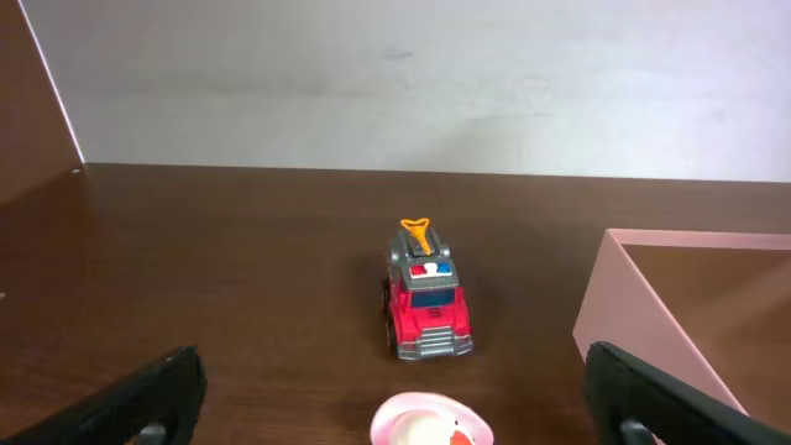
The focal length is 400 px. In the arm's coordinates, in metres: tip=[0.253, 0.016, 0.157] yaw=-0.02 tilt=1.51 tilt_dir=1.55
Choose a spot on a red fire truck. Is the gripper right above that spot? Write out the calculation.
Red fire truck: at (424, 307)
Spot straight below the gripper: below the image
Offset right in the image ≈ 0.022 m
Offset up in the image ≈ 0.161 m
Image right, in the arm's axes = (cos(yaw), sin(yaw)) = (cos(-0.02), sin(-0.02)) = (1.000, -0.020)
Image up, in the arm's axes = (-sin(yaw), cos(yaw)) = (0.020, 1.000)
Move = offset right × image right + offset up × image up = 0.022 × (1.000, -0.020) + 0.161 × (0.020, 1.000) = (0.025, 0.161) m
New position = tip + move = (0.253, 0.016) + (0.025, 0.161) = (0.278, 0.177) m
Length of the move = √(0.025² + 0.161²) = 0.163 m
Lined up (within 0.02 m)? 0.163 ≥ 0.02, so no
